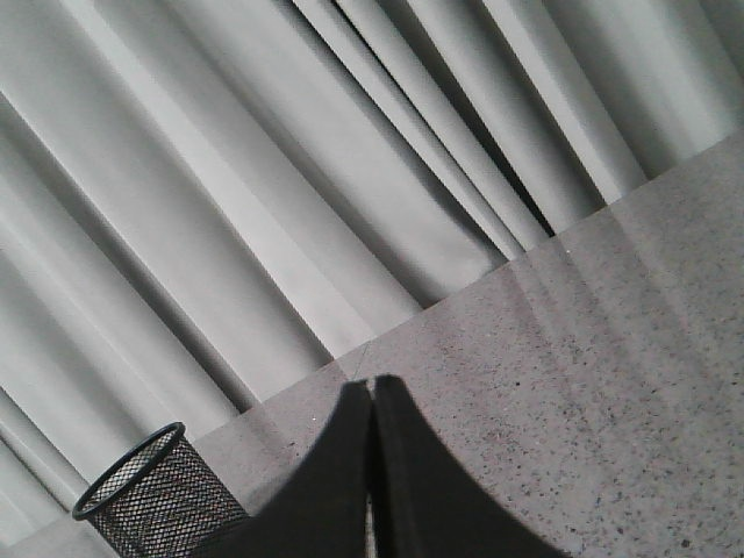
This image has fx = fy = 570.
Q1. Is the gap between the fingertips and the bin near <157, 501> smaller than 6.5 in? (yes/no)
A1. no

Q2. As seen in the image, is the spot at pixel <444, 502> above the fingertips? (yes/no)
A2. no

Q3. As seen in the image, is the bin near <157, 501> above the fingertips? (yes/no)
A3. no

